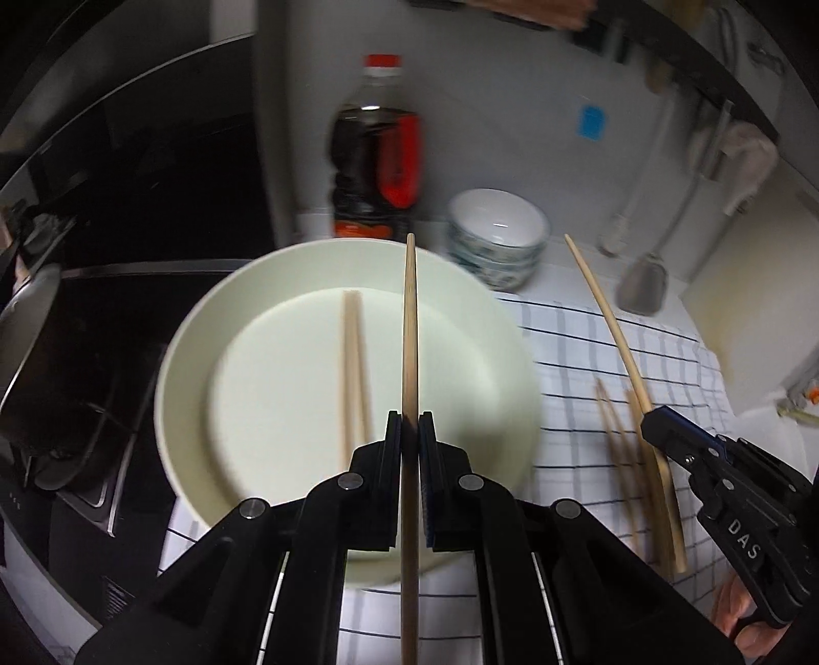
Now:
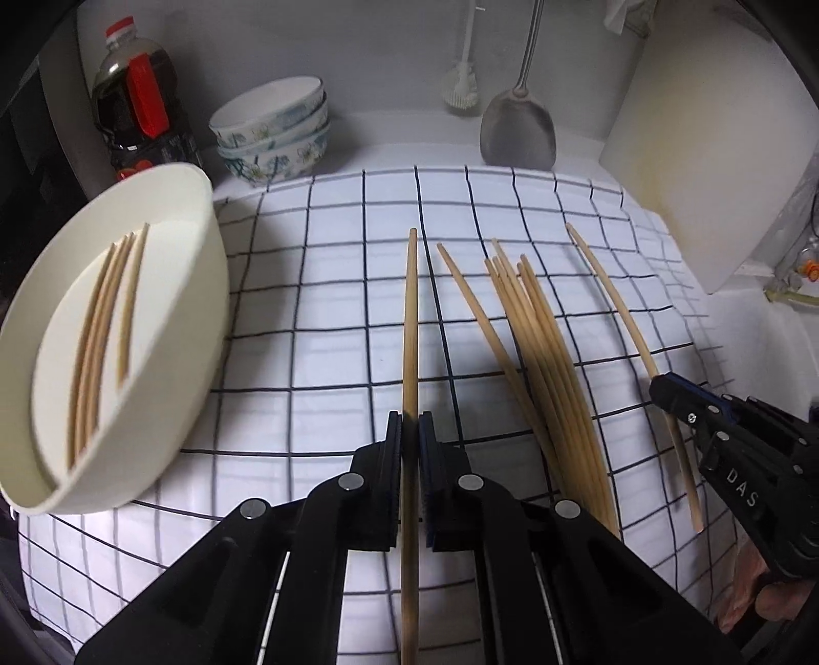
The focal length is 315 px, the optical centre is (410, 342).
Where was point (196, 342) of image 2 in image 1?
[511, 437]
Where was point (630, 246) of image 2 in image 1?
[695, 381]
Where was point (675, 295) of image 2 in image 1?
[715, 418]
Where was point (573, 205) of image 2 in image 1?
[668, 350]
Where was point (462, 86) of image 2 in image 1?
[617, 236]
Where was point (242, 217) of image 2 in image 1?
hidden
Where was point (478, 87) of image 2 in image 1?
[628, 240]
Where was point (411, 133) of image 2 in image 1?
[569, 261]
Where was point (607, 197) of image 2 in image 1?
[688, 343]
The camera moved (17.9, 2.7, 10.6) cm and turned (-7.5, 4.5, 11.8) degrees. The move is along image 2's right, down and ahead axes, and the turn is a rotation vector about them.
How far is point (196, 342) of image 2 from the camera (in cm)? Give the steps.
Match in image 1: (511, 437)
Lens distortion: too large to triangulate
Estimated depth ≈ 13.3 cm
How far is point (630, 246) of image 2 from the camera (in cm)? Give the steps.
Match in image 1: (695, 381)
Lens distortion: too large to triangulate
Estimated depth ≈ 26.3 cm
